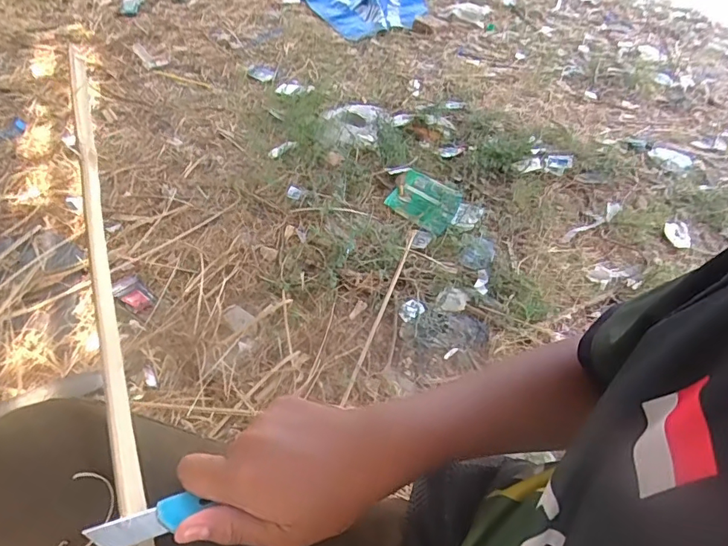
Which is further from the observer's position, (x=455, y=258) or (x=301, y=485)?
(x=455, y=258)

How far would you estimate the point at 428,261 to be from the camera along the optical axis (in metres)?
1.00

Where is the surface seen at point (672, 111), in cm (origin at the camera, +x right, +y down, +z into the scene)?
(96.8, -50.6, 148.6)

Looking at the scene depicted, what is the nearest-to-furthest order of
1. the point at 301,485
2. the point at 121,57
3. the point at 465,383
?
1. the point at 301,485
2. the point at 465,383
3. the point at 121,57

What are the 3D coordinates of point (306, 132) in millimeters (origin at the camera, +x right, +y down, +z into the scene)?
(-152, -373, 1261)

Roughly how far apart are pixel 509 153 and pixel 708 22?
1496mm

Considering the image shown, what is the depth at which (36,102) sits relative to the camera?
4.685ft

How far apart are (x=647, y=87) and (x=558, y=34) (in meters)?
0.43

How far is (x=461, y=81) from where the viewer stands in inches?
60.60

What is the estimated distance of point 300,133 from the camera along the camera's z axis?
127.0 centimetres

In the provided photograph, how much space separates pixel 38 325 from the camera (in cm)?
92.5

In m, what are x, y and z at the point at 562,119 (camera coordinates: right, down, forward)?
(0.589, -0.455, 1.409)

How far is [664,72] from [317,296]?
1.52 meters

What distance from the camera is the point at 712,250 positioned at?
41.12 inches

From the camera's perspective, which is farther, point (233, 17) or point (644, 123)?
point (233, 17)

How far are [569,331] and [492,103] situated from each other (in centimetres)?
87.5

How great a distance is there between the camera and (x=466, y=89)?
59.74 inches

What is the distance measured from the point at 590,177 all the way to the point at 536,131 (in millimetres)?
208

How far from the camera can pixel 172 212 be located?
114.1 cm

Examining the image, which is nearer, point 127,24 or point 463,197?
point 463,197

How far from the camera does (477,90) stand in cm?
151.7

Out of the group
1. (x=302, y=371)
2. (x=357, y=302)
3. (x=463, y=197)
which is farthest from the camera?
(x=463, y=197)

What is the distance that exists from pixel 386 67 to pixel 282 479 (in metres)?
1.54
